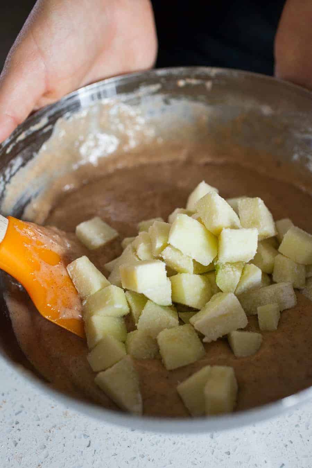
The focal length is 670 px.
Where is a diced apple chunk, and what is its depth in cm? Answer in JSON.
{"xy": [269, 297], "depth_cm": 34.4}
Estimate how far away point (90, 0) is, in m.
0.43
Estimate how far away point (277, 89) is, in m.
0.43
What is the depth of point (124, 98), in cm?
44.8
